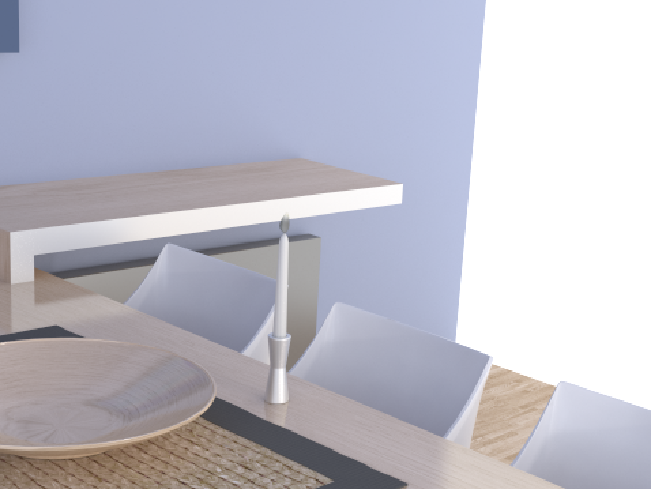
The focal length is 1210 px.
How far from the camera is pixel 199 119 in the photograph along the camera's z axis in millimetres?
3686

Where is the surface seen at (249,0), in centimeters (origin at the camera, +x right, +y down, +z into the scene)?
(-22, -73, 372)

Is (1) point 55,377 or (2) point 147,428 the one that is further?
(1) point 55,377

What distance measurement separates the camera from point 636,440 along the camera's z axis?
210 cm

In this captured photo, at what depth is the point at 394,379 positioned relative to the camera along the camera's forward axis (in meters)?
2.52

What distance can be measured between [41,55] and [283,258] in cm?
143

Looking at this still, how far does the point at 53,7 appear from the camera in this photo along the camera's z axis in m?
3.28

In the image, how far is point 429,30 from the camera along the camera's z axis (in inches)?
169

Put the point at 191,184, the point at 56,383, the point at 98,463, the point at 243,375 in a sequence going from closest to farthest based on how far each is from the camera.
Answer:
the point at 98,463, the point at 56,383, the point at 243,375, the point at 191,184

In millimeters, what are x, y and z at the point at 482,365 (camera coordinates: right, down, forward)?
(301, 232, 2295)

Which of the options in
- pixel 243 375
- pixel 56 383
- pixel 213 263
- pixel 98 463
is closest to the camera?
pixel 98 463

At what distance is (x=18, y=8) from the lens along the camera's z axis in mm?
3135

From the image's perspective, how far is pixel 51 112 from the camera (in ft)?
11.0

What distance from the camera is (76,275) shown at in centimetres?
341

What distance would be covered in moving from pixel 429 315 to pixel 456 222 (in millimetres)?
372

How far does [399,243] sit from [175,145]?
1099 millimetres

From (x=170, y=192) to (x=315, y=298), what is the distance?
2.92ft

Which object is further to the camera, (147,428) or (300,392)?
(300,392)

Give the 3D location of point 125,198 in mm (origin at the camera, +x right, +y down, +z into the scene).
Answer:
(-517, -119, 3230)

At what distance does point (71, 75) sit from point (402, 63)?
131cm

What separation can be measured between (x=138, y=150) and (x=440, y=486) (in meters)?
1.94

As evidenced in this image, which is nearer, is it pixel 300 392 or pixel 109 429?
pixel 109 429

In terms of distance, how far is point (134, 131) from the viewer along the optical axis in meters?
3.53
